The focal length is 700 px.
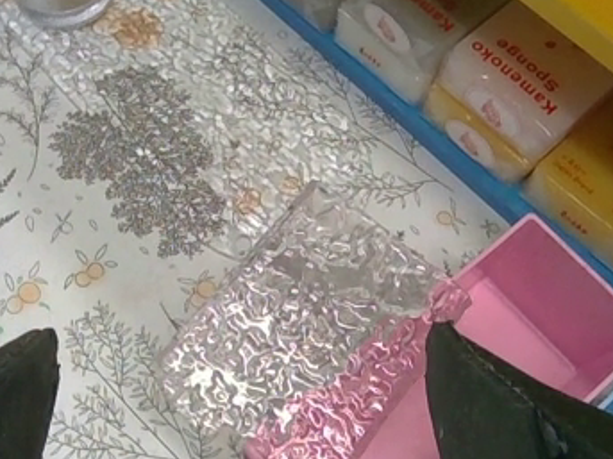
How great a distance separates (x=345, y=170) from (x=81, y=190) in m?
0.151

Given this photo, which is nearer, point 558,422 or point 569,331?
point 558,422

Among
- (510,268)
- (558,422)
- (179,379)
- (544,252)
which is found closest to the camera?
(558,422)

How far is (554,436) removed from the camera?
92mm

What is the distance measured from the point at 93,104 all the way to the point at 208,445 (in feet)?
0.695

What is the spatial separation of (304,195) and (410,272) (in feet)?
0.173

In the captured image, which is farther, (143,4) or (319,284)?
(143,4)

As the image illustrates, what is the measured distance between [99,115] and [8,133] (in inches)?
2.14

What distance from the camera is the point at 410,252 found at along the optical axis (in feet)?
0.931

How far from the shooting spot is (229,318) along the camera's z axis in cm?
26.4

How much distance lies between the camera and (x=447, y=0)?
37.9 centimetres

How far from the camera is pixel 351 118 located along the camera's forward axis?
16.75 inches

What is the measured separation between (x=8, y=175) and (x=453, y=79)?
251 mm

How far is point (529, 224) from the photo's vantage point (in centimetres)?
32.5

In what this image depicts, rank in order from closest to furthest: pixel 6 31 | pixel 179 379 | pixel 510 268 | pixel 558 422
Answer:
1. pixel 558 422
2. pixel 179 379
3. pixel 510 268
4. pixel 6 31

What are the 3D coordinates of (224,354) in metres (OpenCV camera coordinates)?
(-0.031, 0.047, 0.259)

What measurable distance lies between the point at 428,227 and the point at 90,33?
241 mm

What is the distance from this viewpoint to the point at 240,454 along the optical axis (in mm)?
337

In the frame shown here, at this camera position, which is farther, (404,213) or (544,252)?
(404,213)

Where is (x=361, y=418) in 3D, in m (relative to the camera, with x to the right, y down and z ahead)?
(0.020, 0.070, 0.258)

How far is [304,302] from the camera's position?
0.887 feet

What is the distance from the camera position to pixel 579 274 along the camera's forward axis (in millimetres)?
322

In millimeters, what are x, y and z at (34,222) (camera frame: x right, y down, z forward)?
(-151, -4, 380)
